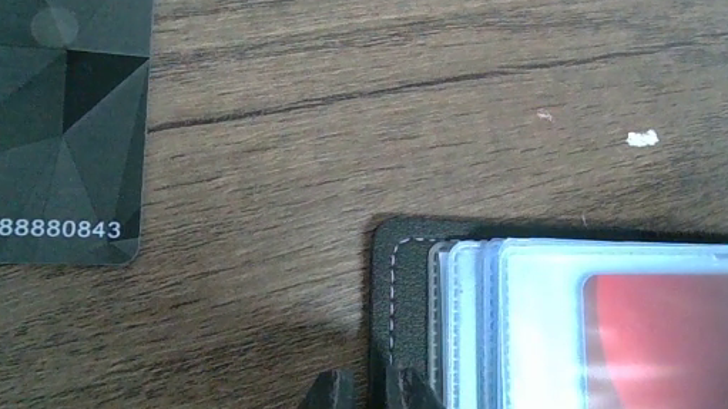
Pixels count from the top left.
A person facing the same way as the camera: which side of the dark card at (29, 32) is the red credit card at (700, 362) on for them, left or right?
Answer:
Right
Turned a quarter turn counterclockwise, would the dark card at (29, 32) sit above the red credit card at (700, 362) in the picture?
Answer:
No
